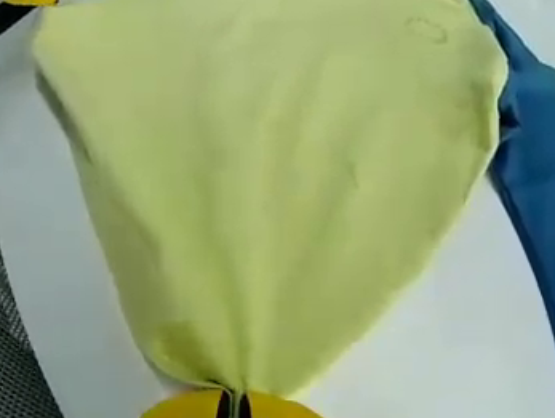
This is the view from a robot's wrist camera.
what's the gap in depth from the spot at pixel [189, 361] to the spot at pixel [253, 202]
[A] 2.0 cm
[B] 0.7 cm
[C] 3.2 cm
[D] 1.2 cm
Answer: C
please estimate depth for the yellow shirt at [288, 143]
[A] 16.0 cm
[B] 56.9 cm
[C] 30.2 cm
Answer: A
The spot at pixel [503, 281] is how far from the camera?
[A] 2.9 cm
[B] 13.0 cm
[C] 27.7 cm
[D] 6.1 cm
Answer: B
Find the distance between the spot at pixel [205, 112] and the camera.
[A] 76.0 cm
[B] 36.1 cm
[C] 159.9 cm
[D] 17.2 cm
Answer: D
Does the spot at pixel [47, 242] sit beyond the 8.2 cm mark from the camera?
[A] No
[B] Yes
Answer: B
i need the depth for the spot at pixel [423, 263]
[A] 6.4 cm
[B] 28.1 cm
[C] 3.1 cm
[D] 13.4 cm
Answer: D
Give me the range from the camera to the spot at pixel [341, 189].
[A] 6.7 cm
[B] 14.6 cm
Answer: B
